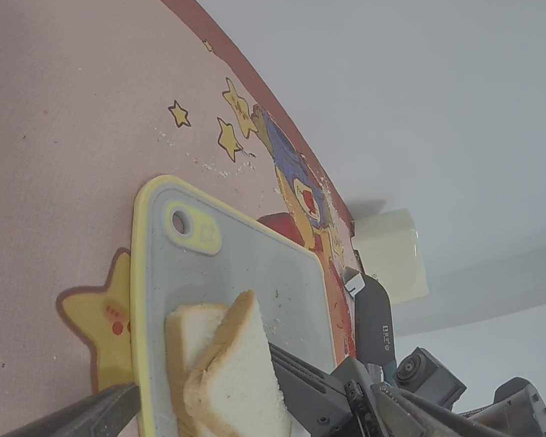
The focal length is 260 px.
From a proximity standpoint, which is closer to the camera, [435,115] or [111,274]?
[111,274]

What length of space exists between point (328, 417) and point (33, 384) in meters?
0.149

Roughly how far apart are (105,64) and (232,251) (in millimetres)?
141

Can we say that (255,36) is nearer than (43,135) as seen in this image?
No

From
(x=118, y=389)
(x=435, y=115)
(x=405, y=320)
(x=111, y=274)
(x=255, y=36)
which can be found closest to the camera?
(x=118, y=389)

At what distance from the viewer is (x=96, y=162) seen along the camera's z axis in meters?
0.105

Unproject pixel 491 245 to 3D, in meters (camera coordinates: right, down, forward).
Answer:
(1.057, 0.086, 1.056)

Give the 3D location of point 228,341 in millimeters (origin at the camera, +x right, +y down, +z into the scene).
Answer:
(-19, 53, 105)

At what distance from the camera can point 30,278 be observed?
65 millimetres

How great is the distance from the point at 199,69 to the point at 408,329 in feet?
4.891

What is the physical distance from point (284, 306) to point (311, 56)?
358 millimetres

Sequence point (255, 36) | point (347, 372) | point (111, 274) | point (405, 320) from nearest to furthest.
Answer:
point (111, 274) < point (347, 372) < point (255, 36) < point (405, 320)

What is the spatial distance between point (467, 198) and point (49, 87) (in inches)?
37.44

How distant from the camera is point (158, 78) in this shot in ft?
0.543

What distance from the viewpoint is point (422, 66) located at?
0.379 metres

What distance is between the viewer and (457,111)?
454mm

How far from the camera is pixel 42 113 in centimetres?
8.5

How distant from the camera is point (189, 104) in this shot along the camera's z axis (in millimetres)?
189

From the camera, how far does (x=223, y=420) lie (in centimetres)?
8.4

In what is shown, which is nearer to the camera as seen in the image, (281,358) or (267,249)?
(281,358)

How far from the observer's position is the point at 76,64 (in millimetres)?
107

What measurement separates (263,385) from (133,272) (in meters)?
0.083

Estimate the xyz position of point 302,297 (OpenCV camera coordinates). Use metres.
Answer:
(0.029, 0.078, 0.251)
